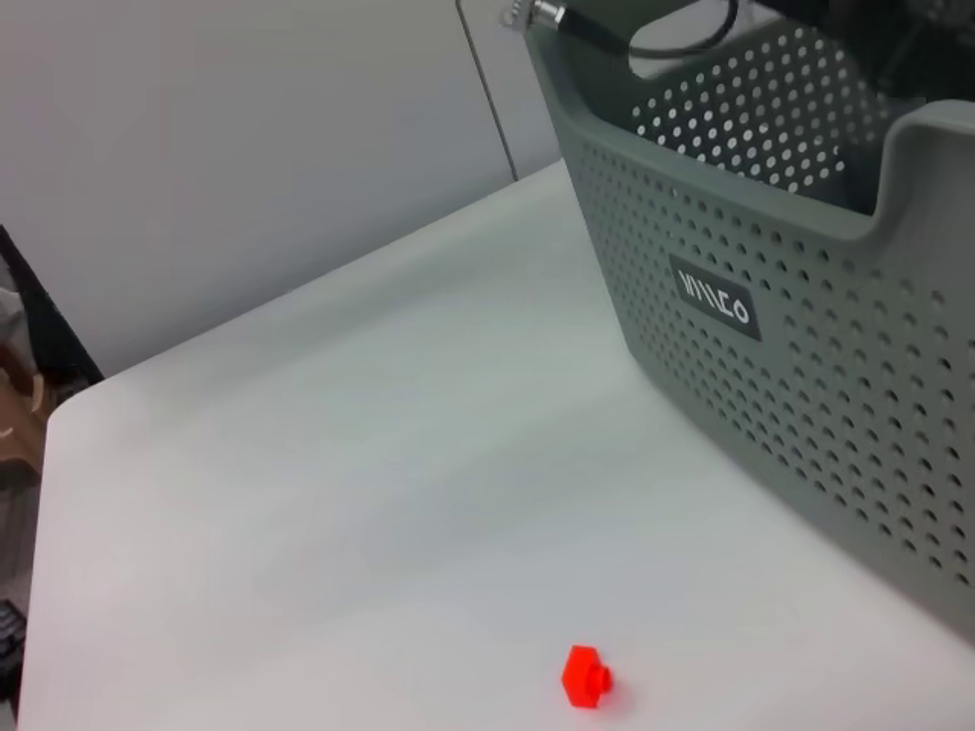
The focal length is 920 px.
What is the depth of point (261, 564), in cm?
47.2
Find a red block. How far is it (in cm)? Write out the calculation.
Location: (587, 675)
Edge pixels: (564, 670), (612, 687)
Span in the image = sqrt((612 - 564)**2 + (687 - 670)**2) = 51 px
Physical span ~ 1.9 cm
Distance from the camera = focal length * physical span / span in the image = 920 * 1.9 / 51 = 34.3 cm
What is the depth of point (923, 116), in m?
0.194
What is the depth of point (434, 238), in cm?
75.0
